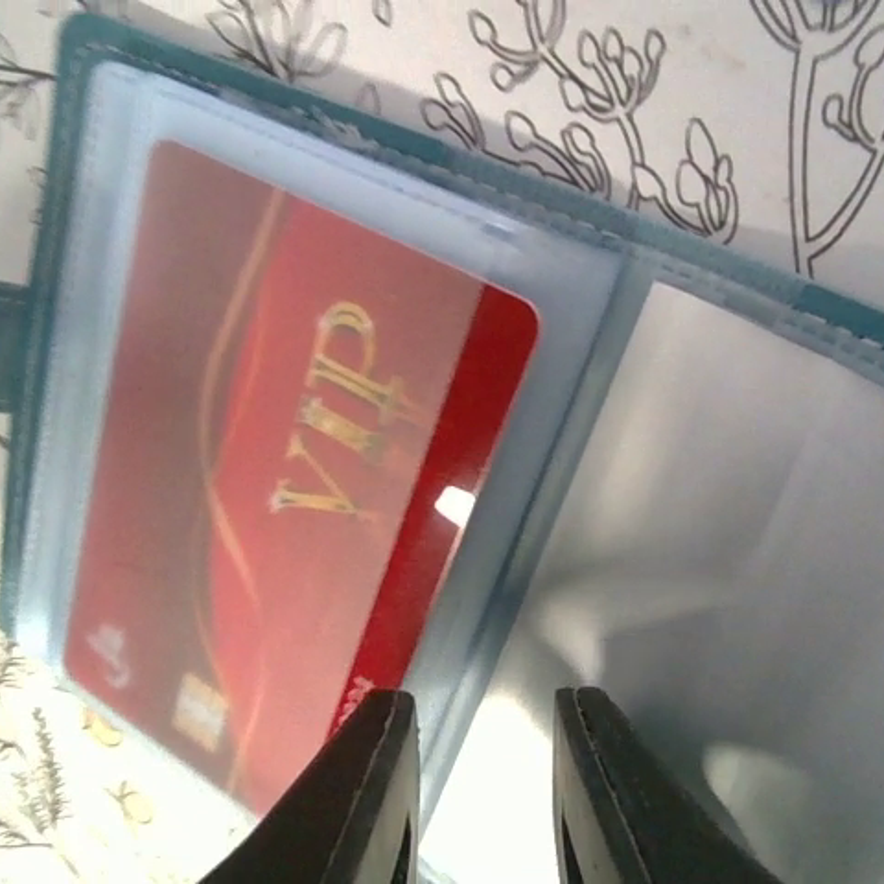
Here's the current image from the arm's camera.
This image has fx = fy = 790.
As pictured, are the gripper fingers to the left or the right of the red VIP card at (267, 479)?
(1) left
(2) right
2
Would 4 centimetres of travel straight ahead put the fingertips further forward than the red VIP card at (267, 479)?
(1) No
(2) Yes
2
